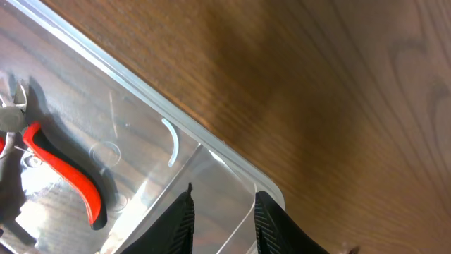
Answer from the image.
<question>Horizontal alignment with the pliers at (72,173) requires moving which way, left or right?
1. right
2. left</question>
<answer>2.</answer>
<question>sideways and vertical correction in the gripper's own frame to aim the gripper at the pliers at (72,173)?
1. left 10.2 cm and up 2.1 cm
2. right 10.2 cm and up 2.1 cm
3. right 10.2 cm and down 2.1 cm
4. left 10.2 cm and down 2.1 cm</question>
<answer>4.</answer>
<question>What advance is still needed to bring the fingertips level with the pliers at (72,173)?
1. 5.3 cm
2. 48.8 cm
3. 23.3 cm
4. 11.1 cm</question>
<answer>1.</answer>
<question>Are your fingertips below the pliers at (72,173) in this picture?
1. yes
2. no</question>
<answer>1.</answer>
